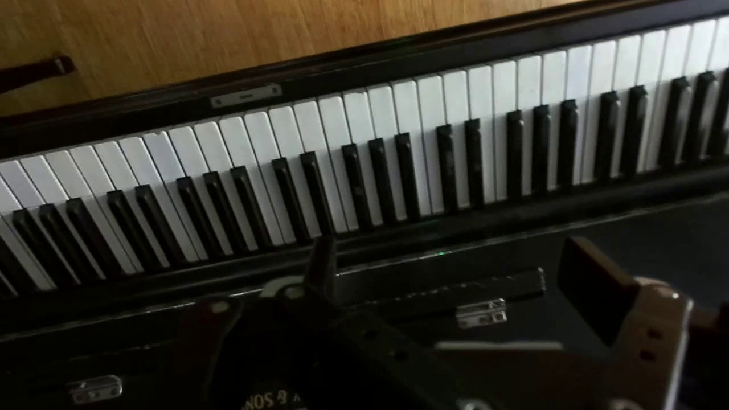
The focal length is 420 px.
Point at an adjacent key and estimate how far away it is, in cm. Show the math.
Pixel: (185, 185)
Edge pixels: (181, 177), (217, 259)
Apparent size = √((217 − 181)² + (259 − 177)²) = 90 px
Physical size ≈ 9.6 cm
Distance = focal length × physical size / apparent size = 420 × 9.6 / 90 = 44.8 cm
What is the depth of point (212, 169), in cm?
40.7
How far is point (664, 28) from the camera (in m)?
0.386
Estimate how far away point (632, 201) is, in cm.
44.8
